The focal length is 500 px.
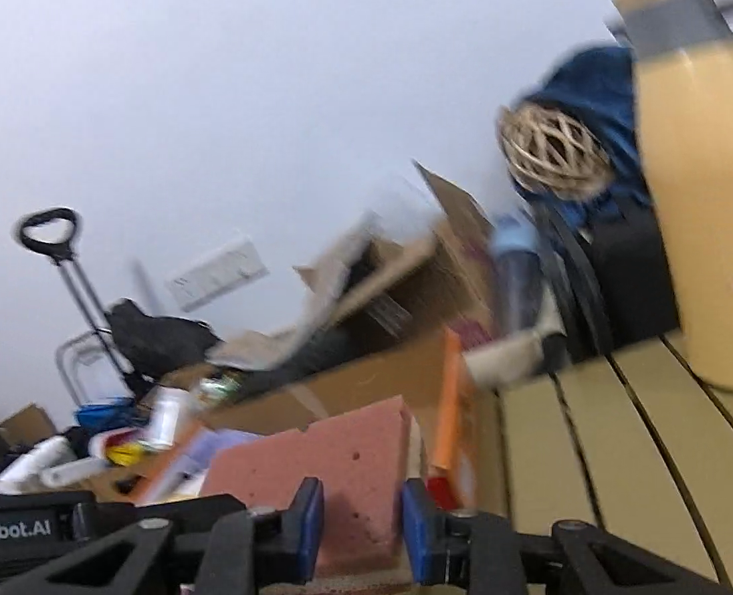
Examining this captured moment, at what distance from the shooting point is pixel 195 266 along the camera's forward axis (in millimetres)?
1120

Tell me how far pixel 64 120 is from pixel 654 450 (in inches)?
54.35

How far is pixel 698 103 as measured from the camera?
0.820 feet

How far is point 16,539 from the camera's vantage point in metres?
0.089

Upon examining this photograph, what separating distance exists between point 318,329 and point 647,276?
432 millimetres

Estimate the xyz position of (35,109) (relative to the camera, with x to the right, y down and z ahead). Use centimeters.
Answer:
(-88.5, -55.4, 107.2)

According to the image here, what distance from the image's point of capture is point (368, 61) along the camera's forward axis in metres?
0.924

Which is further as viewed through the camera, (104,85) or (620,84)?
(104,85)

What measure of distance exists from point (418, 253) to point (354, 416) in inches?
16.89

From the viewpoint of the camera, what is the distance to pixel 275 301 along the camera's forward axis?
1.107 m

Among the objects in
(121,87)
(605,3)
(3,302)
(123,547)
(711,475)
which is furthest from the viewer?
(3,302)

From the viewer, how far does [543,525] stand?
10.77 inches

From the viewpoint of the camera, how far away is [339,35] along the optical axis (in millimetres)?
919

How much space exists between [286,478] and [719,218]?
11.85 inches

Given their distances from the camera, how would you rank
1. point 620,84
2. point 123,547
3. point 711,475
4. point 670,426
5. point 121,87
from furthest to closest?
1. point 121,87
2. point 620,84
3. point 670,426
4. point 711,475
5. point 123,547

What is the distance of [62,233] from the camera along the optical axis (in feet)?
3.376

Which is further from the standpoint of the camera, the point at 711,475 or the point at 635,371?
the point at 635,371

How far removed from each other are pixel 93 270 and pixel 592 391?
3.981 ft

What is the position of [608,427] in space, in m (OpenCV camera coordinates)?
(0.183, 0.092, 0.333)

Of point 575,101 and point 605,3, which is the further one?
point 605,3

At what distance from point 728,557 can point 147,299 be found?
4.076ft

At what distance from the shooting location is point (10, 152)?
1122 mm

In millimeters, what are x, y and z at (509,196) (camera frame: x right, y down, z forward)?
(278, -205, 943)
